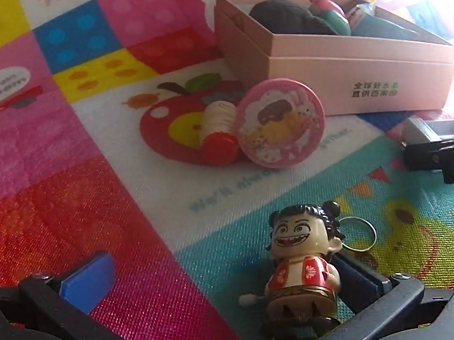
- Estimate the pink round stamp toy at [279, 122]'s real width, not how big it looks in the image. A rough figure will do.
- Around 6 centimetres.
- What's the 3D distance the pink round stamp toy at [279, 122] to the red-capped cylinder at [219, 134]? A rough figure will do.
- Around 4 centimetres.
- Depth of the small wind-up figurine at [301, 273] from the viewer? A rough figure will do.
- Around 12 centimetres.
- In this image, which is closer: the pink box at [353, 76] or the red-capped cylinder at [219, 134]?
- The red-capped cylinder.
